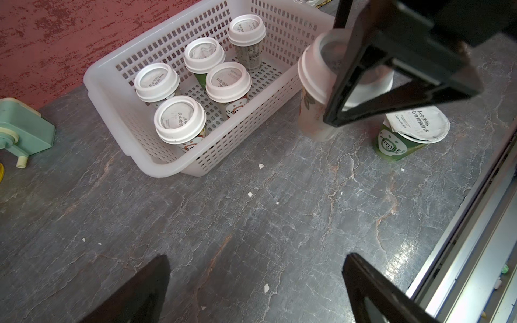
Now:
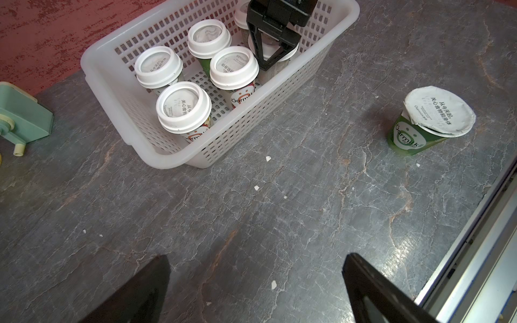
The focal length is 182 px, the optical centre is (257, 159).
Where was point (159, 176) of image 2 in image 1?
[156, 185]
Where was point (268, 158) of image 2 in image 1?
[261, 166]
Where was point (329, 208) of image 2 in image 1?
[319, 212]
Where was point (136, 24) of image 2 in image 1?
[136, 42]
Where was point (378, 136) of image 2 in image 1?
[364, 143]
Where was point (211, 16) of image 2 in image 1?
[206, 34]
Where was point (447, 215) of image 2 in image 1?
[431, 217]
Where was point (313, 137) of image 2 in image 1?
[303, 145]
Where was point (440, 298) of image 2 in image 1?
[426, 297]
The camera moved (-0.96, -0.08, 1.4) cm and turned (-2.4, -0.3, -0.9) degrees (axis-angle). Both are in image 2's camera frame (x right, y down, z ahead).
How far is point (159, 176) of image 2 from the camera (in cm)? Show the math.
In image 1: (156, 185)
Lens distortion: small
Corrected for the turn = (156, 185) rotated by (2.4, 0.3, 0.9) degrees = (157, 176)
Parallax in x = 157 - 159 = -2 px, too small to triangulate
Estimated depth ≈ 29.2 cm
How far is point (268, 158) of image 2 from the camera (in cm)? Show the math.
In image 1: (261, 166)
Lens distortion: small
Corrected for the turn = (261, 166) rotated by (2.4, 0.3, 0.9) degrees = (262, 158)
Parallax in x = 262 - 268 = -6 px, too small to triangulate
Estimated depth ≈ 28.8 cm
